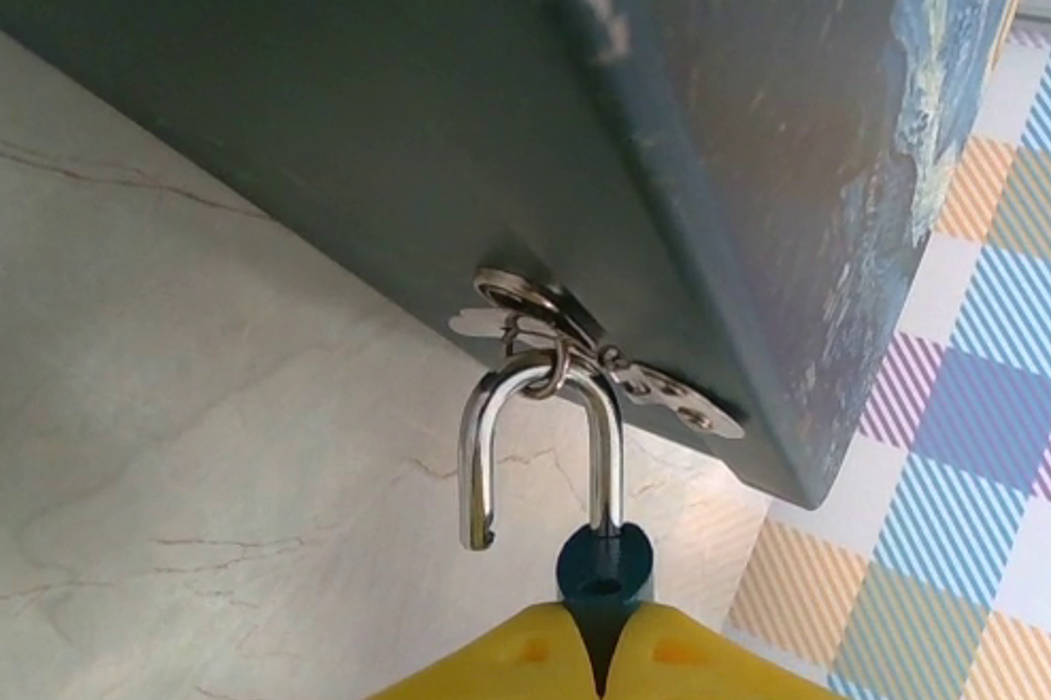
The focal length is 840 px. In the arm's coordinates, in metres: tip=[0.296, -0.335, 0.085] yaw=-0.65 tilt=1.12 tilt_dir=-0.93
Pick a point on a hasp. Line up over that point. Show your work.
Hasp: pixel (586, 360)
Going straight down, the gripper lands at: (180, 461)
Gap right in the picture ≈ 0.022 m
Gap up in the picture ≈ 0.022 m
Picture right, in the arm's axes = (cos(yaw), sin(yaw)) = (cos(-0.65), sin(-0.65)) = (0.796, -0.605)
Picture up, in the arm's axes = (-sin(yaw), cos(yaw)) = (0.605, 0.796)
Move = gap right × picture right + gap up × picture up = 0.022 × (0.796, -0.605) + 0.022 × (0.605, 0.796) = (0.031, 0.004) m
Target = tip + move = (0.296, -0.335) + (0.031, 0.004) = (0.327, -0.331) m
Distance to move = √(0.031² + 0.004²) = 0.031 m
Lined up before the move (within 0.02 m)? 0.031 ≥ 0.02, so no
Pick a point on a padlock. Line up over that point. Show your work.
Padlock: pixel (601, 571)
Going straight down, the gripper lands at: (180, 461)
Gap right in the picture ≈ 0.005 m
Gap up in the picture ≈ 0.008 m (measured in the arm's xy plane; from this camera angle, the point appears below the landing spot)
Picture right, in the arm's axes = (cos(yaw), sin(yaw)) = (cos(-0.65), sin(-0.65)) = (0.796, -0.605)
Picture up, in the arm's axes = (-sin(yaw), cos(yaw)) = (0.605, 0.796)
Move = gap right × picture right + gap up × picture up = 0.005 × (0.796, -0.605) + 0.008 × (0.605, 0.796) = (0.009, 0.003) m
Target = tip + move = (0.296, -0.335) + (0.009, 0.003) = (0.305, -0.332) m
Distance to move = √(0.009² + 0.003²) = 0.009 m
Lined up before the move (within 0.02 m)? 0.009 < 0.02, so yes
